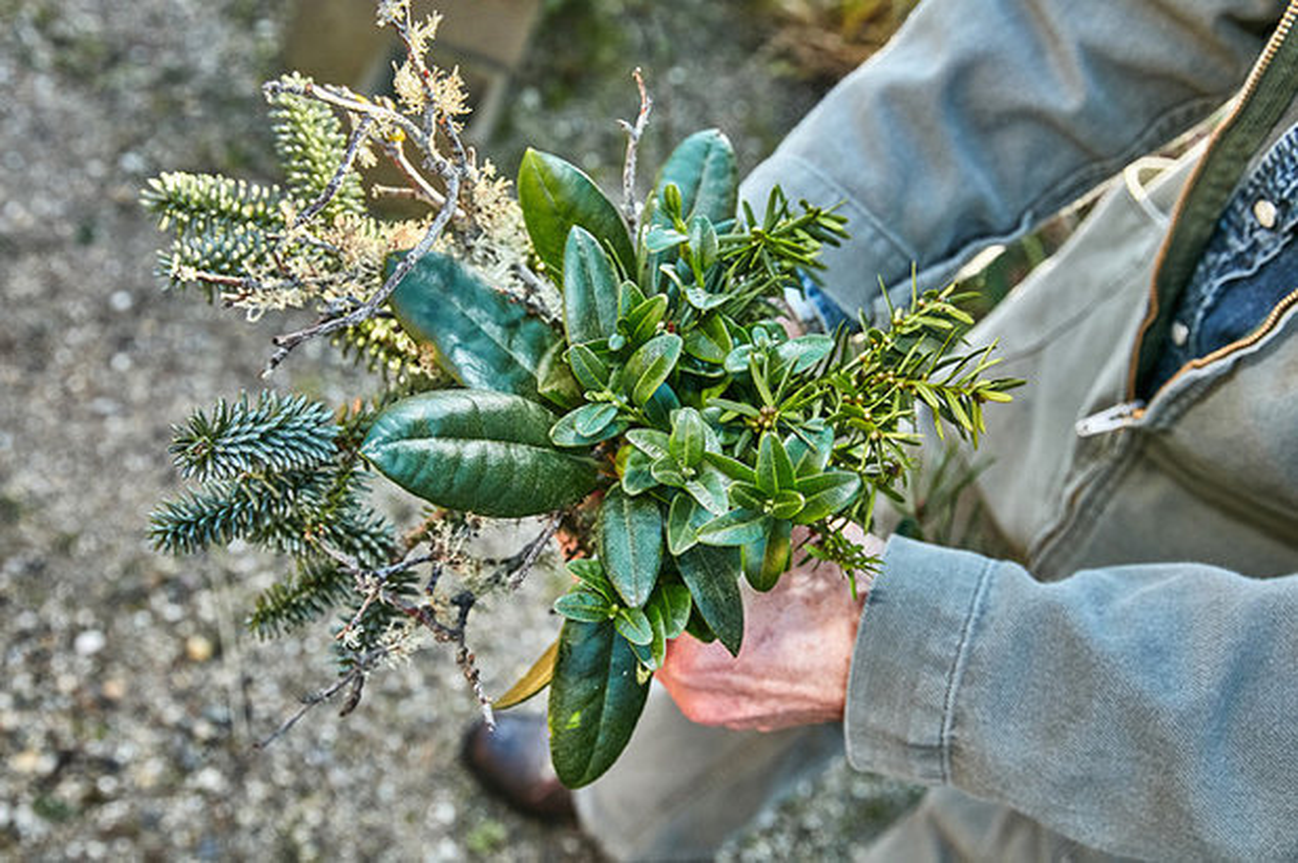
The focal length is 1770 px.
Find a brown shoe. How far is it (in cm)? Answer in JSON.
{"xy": [517, 765], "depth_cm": 170.6}
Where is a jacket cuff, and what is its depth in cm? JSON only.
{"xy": [912, 660], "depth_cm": 106.4}
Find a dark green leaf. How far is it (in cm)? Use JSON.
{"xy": [477, 454], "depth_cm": 90.8}
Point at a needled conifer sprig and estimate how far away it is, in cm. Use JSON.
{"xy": [255, 437], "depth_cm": 91.7}
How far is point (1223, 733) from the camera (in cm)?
101.0
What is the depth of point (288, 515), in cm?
97.1
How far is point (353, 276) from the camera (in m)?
0.971
